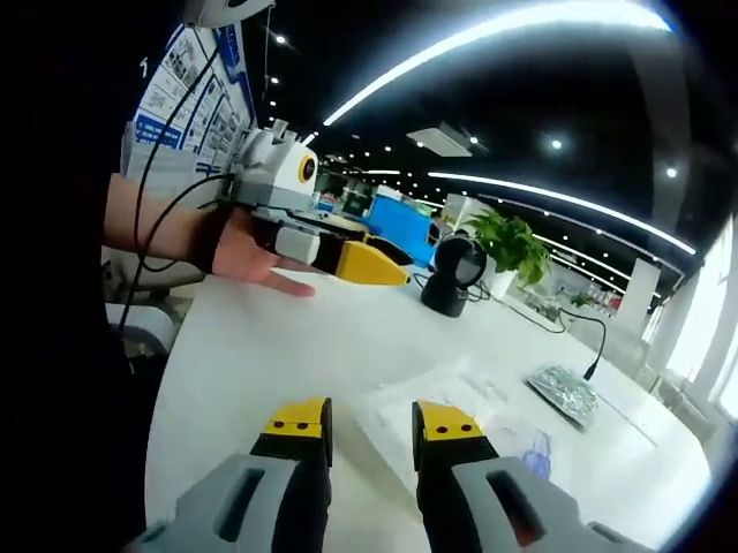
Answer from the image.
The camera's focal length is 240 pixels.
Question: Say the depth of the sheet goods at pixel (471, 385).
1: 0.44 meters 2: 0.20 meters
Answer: 2

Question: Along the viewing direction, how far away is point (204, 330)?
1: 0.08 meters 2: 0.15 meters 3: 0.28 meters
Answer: 2

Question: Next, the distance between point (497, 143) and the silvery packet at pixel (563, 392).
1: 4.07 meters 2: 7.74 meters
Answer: 1

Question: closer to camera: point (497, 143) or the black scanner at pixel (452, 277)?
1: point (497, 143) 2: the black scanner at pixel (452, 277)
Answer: 2

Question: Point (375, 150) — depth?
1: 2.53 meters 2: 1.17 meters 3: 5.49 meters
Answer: 3

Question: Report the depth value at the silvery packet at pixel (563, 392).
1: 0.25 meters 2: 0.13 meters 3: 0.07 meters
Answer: 1

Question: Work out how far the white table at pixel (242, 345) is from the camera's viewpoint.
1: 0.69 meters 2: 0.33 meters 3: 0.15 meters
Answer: 3

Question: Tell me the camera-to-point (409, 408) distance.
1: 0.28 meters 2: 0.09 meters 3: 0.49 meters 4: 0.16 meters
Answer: 4

